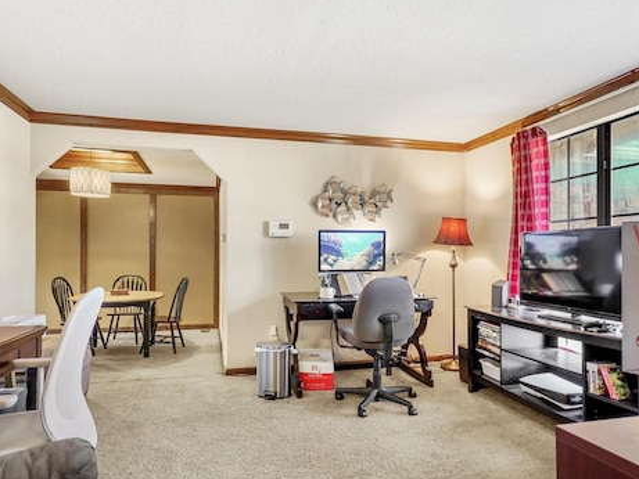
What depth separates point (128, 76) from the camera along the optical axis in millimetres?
2800

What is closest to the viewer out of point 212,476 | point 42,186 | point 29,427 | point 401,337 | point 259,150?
point 29,427

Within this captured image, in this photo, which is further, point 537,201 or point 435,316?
point 435,316

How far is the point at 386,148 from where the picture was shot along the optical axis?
4.34 m

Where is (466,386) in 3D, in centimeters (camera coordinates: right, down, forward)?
(124, 125, 355)

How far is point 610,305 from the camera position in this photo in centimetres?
251

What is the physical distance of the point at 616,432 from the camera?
833mm

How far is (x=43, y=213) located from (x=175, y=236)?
1813 millimetres

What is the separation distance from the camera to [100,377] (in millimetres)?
3806

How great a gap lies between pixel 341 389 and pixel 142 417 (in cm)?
146

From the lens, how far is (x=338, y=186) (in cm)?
414

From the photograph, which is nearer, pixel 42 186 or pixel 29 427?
pixel 29 427

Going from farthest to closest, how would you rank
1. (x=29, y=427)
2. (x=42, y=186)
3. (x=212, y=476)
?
(x=42, y=186), (x=212, y=476), (x=29, y=427)

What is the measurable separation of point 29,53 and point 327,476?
2.89m

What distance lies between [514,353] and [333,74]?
2351 mm

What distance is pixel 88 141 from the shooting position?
3.62 metres

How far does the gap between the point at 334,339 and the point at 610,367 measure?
2.32 m

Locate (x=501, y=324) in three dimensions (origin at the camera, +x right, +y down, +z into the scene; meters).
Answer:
(1.35, 0.64, 3.16)

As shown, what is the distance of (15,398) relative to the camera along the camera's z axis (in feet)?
4.41

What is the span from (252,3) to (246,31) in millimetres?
253

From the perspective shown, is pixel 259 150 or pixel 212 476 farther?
pixel 259 150

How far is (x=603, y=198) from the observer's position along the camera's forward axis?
3.09 metres

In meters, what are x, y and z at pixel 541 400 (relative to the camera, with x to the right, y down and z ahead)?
(1.47, 1.08, 2.81)
